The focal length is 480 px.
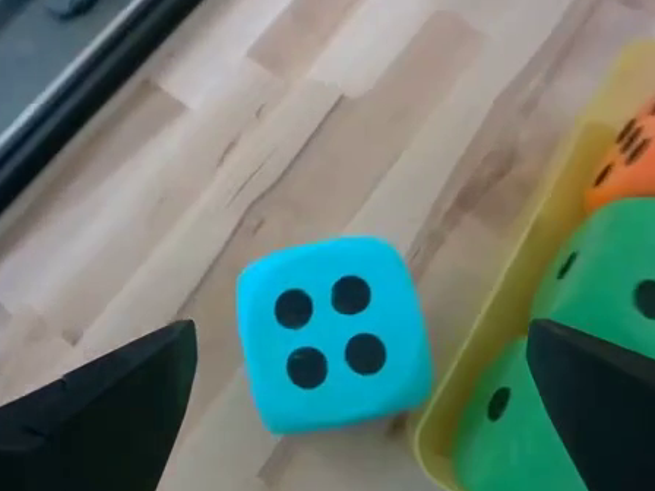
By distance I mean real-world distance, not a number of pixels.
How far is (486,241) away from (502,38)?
149mm

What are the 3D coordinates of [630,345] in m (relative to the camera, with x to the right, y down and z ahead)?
(0.126, 0.042, 0.197)

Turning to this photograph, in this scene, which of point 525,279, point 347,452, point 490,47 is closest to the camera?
point 347,452

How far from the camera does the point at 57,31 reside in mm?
1369

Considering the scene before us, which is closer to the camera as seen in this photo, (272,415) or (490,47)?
(272,415)

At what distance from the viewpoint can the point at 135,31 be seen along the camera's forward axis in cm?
32.0

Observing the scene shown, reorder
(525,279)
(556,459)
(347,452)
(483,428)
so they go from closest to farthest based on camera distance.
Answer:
(556,459)
(483,428)
(347,452)
(525,279)

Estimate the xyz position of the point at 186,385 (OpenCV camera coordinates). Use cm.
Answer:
(-3.0, 3.0, 10.1)

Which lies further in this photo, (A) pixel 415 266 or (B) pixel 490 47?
(B) pixel 490 47

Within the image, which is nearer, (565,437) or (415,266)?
(565,437)

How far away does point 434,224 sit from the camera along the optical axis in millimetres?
297

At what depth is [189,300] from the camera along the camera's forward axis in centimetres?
28.7

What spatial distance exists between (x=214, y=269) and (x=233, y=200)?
0.151 ft

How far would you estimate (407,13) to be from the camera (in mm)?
338

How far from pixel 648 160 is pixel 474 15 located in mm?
169

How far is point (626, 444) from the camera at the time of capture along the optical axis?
78 mm

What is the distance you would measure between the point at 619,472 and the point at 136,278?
27.1cm

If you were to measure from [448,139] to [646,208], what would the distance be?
130 millimetres

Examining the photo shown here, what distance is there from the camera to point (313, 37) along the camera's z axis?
334mm

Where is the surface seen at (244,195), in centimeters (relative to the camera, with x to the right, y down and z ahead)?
(-5.3, -3.2, 30.4)

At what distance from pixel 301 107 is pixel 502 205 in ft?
0.48

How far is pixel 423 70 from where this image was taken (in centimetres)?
32.6

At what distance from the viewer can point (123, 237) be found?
0.978ft
